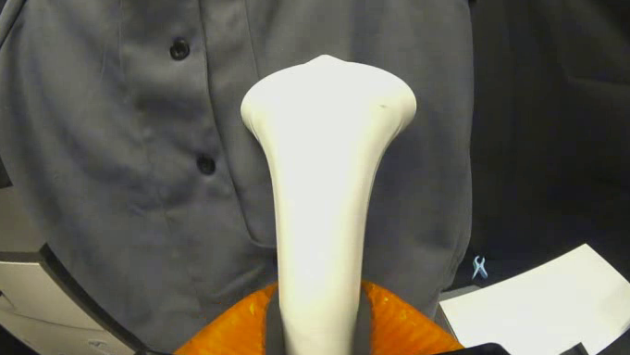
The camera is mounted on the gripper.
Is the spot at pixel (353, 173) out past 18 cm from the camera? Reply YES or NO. NO.
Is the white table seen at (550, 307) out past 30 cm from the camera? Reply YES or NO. YES.
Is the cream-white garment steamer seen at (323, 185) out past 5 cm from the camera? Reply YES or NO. YES.
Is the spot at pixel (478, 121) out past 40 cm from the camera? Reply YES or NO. YES.
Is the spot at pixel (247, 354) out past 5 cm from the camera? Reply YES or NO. YES.
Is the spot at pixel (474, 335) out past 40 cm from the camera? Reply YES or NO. YES.
